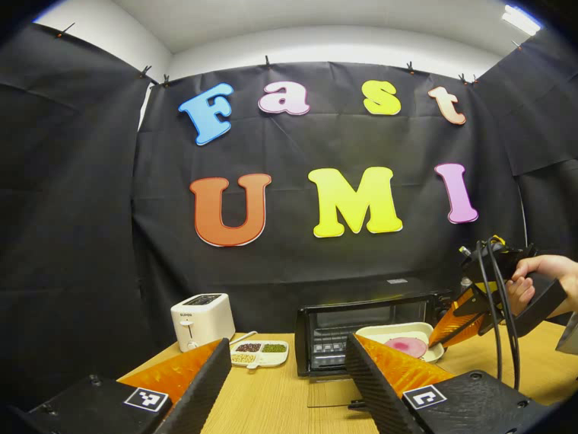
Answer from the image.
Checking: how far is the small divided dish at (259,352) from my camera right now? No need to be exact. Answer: about 49 cm
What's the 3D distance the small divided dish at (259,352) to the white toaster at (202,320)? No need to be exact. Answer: about 16 cm
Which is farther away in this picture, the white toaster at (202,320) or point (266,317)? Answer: point (266,317)
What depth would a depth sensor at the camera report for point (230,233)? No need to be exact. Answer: about 82 cm
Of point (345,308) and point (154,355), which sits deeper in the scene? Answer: point (154,355)
